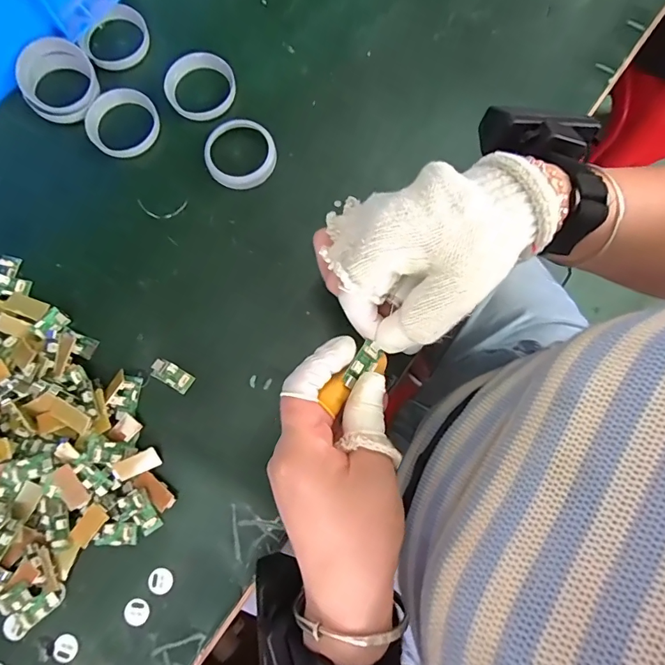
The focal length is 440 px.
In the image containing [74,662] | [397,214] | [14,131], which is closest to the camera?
[397,214]

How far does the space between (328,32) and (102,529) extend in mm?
457

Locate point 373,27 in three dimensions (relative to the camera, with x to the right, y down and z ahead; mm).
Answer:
(36, -273, 394)

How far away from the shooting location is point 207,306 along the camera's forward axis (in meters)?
0.354

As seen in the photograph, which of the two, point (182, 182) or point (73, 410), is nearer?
point (73, 410)

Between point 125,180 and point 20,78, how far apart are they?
121 millimetres

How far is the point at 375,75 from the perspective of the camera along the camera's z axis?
0.391 metres

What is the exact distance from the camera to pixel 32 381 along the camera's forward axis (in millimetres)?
320

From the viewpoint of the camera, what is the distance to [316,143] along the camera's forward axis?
1.247ft

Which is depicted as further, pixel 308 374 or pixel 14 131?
pixel 14 131

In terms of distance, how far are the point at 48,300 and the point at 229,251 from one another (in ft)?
0.476

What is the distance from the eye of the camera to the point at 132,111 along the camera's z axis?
1.260ft

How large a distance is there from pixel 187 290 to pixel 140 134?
14.8 cm

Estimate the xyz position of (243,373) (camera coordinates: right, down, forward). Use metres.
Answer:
(-0.069, 0.032, 0.342)

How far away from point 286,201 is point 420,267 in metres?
0.172

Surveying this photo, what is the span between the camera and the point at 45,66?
378 mm

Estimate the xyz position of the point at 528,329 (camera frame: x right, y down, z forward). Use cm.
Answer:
(22.1, -0.3, 49.8)

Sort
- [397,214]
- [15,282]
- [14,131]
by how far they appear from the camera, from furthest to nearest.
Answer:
[14,131]
[15,282]
[397,214]

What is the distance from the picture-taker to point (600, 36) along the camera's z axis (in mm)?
396

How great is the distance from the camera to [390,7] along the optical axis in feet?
1.291

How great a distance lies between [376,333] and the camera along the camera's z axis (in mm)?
261

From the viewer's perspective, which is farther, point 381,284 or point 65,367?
point 65,367

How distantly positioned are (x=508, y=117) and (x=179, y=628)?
40.5 centimetres
